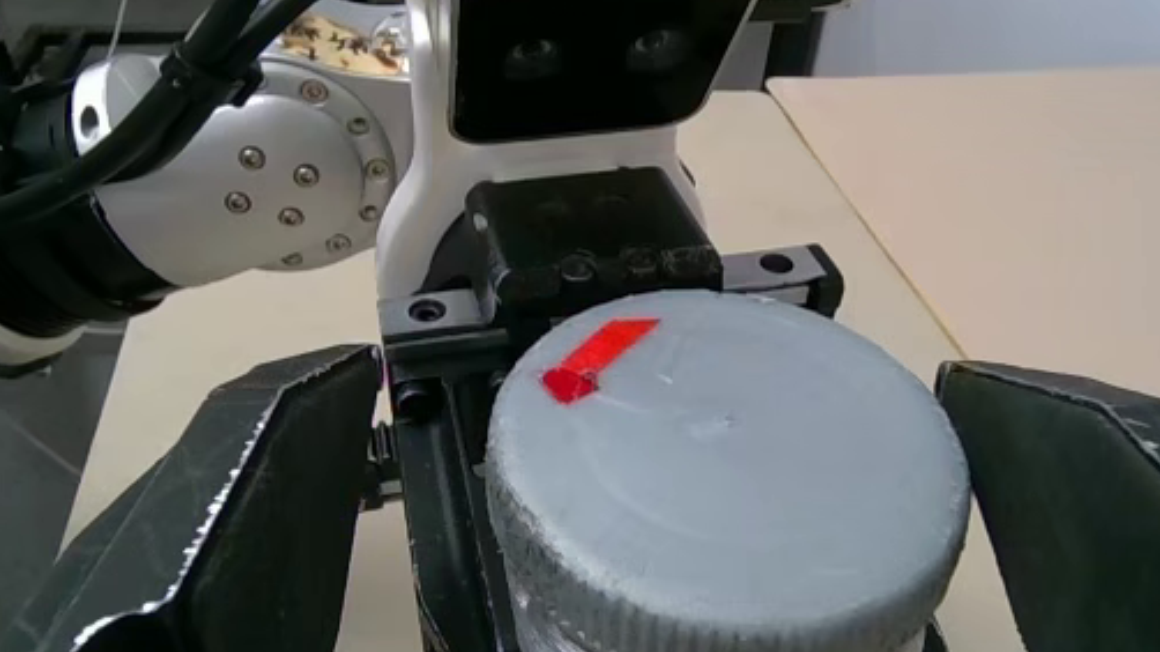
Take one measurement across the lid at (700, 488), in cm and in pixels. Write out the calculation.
Physical size ~ 4.3 cm
Edge pixels: (489, 478), (967, 502)
Apparent size = sqrt((967 - 489)**2 + (502 - 478)**2) = 479 px
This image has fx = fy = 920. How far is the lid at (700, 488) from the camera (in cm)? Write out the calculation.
Distance from the camera = focal length * physical size / apparent size = 920 * 4.3 / 479 = 8.3 cm
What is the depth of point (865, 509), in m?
0.08
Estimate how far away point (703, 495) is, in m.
0.08
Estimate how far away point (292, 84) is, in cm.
19.7
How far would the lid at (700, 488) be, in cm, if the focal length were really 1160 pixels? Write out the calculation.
Distance from the camera = focal length * physical size / apparent size = 1160 * 4.3 / 479 = 10.4 cm
